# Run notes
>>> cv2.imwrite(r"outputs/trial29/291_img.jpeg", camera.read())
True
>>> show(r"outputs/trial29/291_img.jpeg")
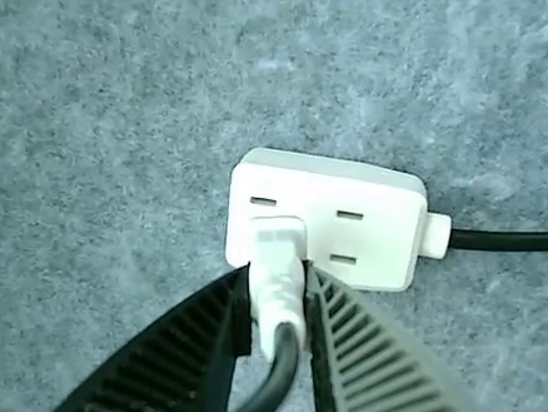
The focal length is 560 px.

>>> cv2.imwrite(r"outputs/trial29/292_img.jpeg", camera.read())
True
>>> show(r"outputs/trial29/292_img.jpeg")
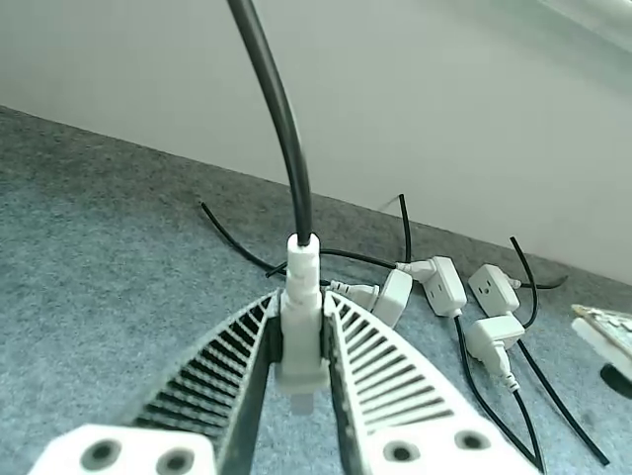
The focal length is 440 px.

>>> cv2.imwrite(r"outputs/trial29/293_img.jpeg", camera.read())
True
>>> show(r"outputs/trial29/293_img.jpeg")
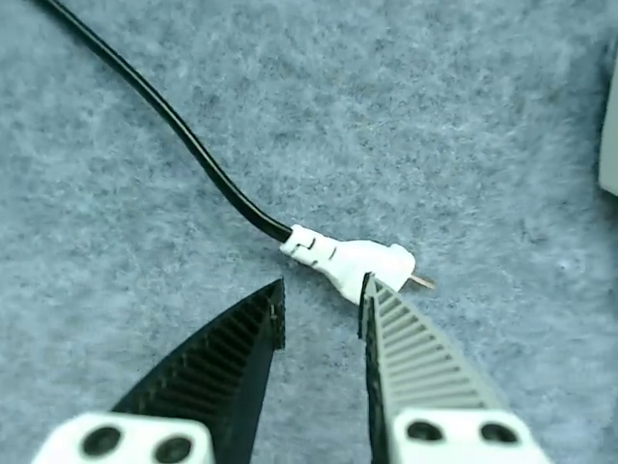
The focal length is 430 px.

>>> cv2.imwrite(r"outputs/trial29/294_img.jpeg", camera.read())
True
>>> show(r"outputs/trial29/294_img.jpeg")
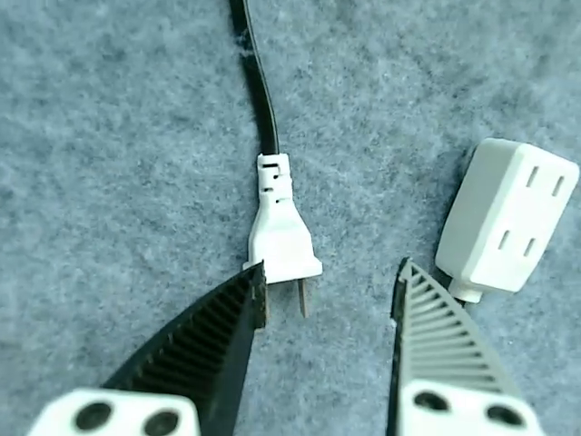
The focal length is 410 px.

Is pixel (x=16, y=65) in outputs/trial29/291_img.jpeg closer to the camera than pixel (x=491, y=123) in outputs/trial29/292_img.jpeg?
yep
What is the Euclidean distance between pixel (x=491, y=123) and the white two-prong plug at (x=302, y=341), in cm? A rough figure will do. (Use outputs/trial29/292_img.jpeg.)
38 cm
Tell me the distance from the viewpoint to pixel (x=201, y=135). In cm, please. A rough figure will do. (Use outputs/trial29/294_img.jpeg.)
12 cm
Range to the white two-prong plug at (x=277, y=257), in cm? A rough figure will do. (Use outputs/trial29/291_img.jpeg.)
13 cm
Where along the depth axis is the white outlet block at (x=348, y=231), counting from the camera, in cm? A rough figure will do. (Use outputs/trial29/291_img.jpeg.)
14 cm
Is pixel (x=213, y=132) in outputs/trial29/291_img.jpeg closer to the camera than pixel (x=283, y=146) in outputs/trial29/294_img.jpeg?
nope
